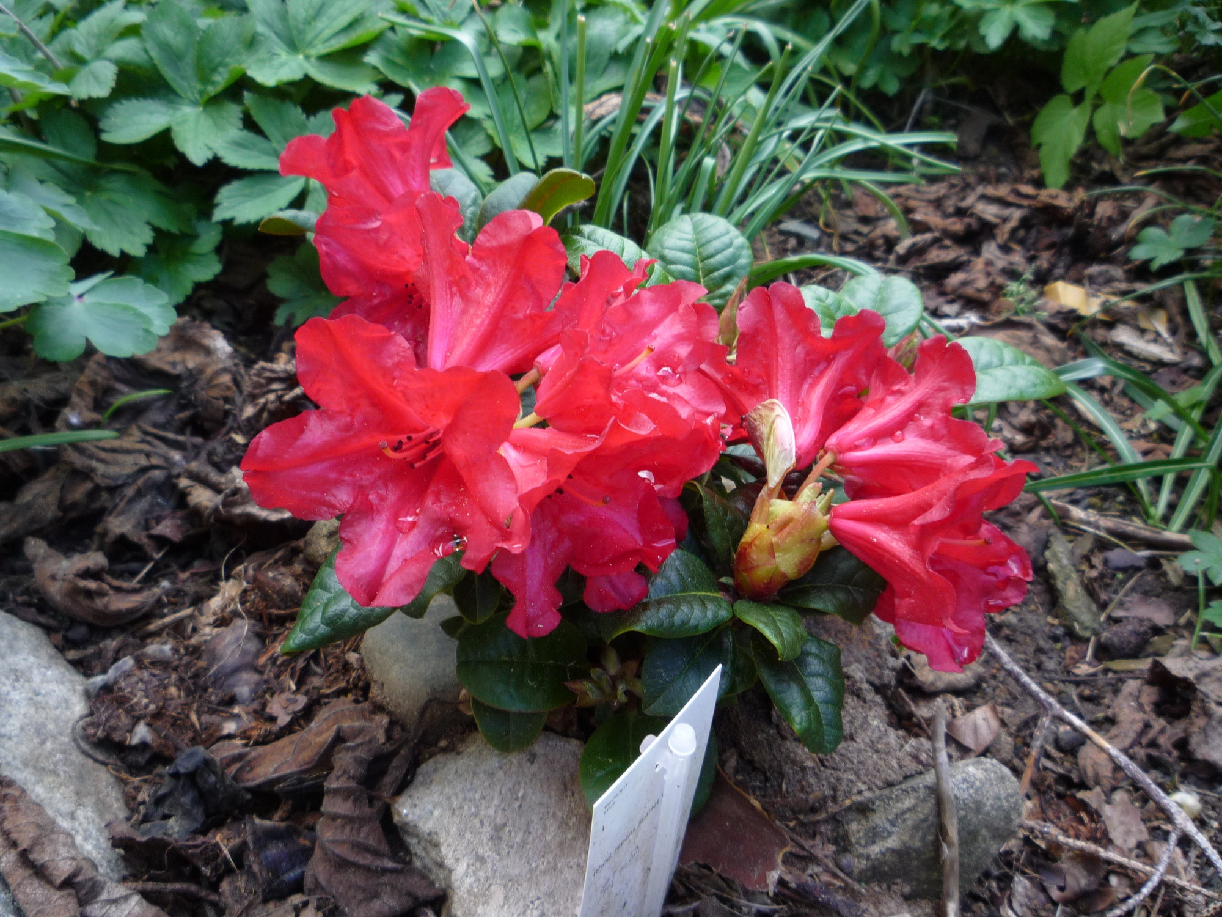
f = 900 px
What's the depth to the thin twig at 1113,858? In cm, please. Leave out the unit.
21.0
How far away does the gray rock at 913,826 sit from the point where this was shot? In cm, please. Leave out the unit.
20.4
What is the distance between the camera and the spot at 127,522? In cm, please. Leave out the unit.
25.6
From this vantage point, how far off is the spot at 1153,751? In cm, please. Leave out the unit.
24.1
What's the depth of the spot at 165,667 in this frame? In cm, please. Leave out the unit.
23.0
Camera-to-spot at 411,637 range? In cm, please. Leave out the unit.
21.9
